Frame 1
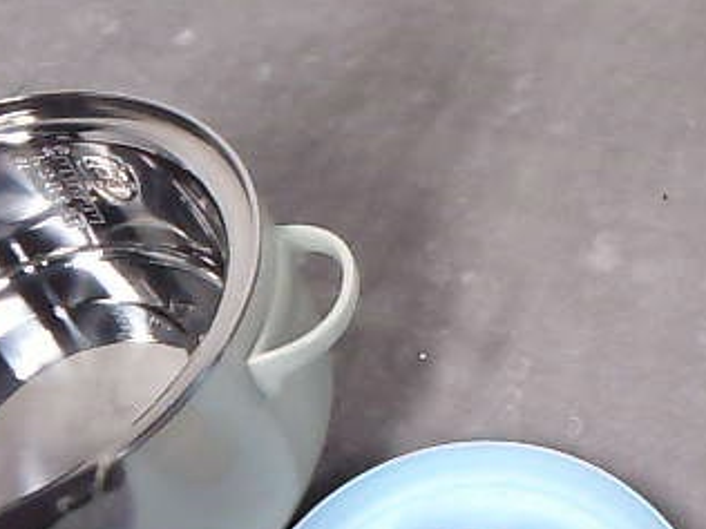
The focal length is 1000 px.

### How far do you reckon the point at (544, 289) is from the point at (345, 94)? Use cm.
Roughly 21.9 cm.

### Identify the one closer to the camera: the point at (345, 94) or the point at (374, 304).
The point at (374, 304).

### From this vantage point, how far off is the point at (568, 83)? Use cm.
Roughly 63.9 cm.

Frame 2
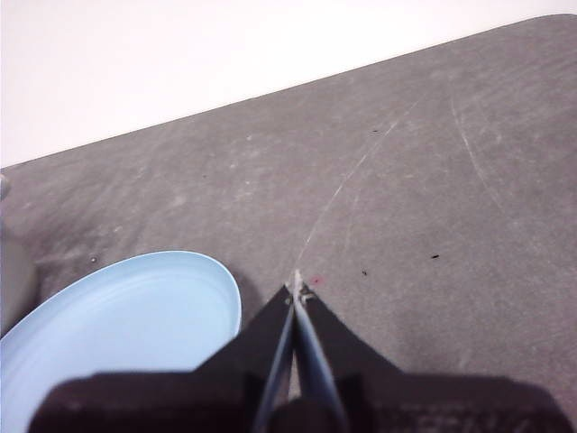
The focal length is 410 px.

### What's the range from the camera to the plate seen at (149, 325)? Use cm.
Roughly 31.7 cm.

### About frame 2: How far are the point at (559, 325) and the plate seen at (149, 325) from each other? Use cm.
Roughly 27.8 cm.

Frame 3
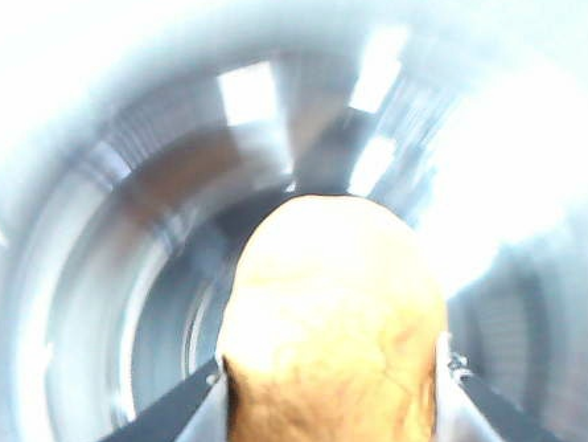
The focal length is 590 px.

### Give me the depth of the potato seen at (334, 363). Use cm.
Roughly 11.6 cm.

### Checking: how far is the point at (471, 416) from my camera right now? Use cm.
Roughly 10.3 cm.

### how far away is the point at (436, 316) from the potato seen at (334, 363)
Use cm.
Roughly 2.8 cm.

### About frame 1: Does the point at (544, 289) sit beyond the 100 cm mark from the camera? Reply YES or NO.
NO.

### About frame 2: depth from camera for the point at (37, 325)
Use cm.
Roughly 32.8 cm.

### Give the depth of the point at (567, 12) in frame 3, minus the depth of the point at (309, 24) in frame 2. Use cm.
-33.1 cm.

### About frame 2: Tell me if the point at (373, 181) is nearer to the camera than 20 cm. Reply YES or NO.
NO.

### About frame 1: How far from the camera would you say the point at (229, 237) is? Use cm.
Roughly 41.4 cm.

